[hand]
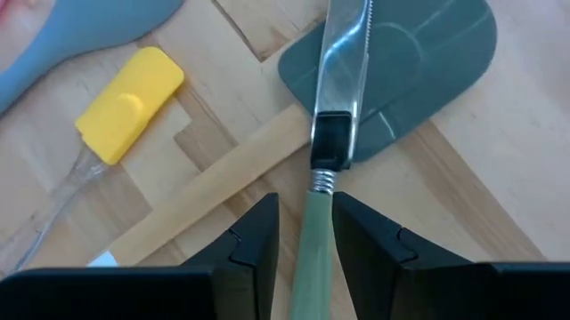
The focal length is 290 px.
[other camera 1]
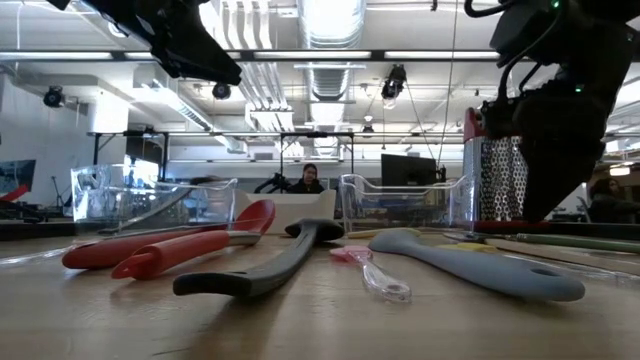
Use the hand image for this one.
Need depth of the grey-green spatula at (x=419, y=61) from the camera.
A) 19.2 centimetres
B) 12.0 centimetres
B

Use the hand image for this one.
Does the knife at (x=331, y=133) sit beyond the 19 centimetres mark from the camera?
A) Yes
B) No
B

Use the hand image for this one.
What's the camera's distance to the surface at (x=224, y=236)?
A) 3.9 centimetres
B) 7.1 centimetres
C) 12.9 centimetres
B

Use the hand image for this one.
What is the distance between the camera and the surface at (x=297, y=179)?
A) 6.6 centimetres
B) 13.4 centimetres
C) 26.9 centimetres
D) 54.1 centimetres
B

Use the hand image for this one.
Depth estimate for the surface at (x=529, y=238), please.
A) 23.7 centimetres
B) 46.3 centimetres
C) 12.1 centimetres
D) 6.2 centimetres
C

